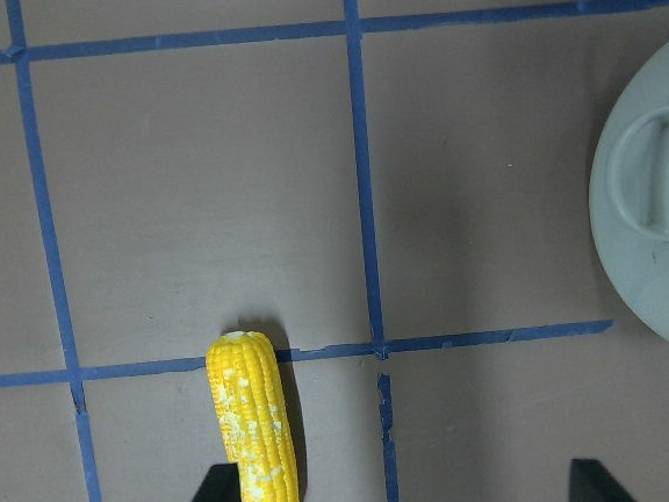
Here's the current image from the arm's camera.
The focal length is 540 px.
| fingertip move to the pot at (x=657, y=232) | right: 6 inches, then up: 3 inches, then forward: 5 inches |
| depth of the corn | 15 inches |
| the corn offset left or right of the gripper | left: 3 inches |
